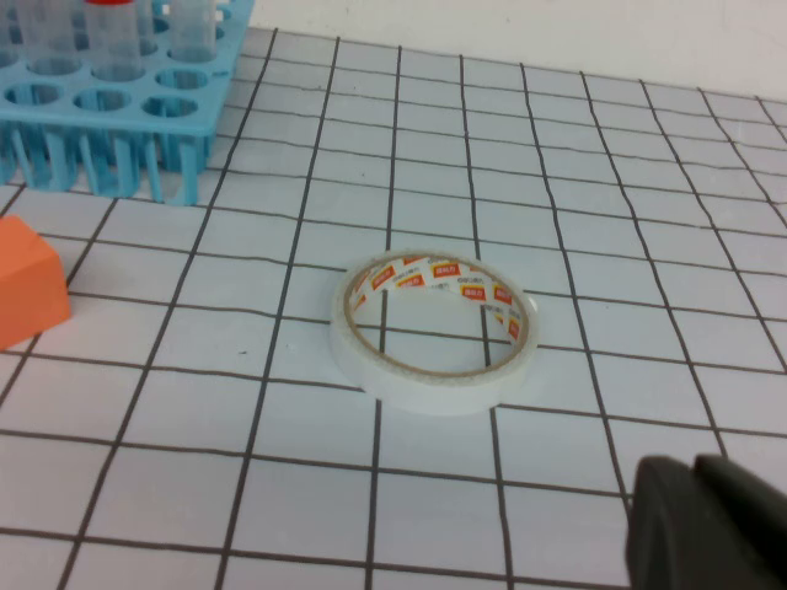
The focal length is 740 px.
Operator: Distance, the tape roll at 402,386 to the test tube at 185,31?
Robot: Roughly 23 centimeters
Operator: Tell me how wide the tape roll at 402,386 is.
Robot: Roughly 9 centimeters
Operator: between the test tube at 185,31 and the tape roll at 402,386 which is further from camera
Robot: The test tube
